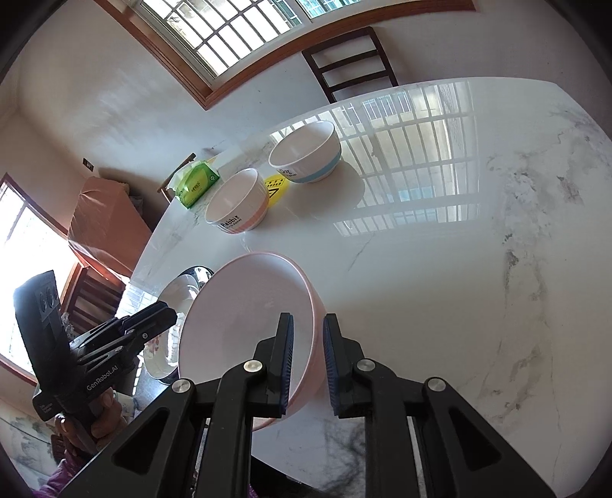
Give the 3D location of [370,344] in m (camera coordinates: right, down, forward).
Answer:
(0.057, 0.075, 0.194)

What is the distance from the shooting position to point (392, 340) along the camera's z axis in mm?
186

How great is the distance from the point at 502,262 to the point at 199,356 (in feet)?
0.963

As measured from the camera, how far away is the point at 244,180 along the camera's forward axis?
1.272 ft

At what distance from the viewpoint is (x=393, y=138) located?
0.324 m

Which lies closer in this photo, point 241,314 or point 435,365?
point 435,365

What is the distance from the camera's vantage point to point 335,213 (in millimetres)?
301

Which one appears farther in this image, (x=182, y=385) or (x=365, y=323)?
(x=365, y=323)

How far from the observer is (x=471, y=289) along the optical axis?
0.167 meters

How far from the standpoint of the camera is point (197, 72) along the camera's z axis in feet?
3.205

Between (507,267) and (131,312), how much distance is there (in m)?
0.787

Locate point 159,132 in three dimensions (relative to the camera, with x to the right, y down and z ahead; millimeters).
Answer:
(-1082, -943, 1306)

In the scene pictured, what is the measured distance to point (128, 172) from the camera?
5.685 ft

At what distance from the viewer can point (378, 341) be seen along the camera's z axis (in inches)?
7.54

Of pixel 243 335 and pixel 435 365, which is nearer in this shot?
pixel 435 365

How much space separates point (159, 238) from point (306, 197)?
22.93 inches

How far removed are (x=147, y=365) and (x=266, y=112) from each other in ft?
4.265

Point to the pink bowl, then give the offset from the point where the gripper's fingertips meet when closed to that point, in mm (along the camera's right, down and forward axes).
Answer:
[244,329], offset (-58, 29, 80)
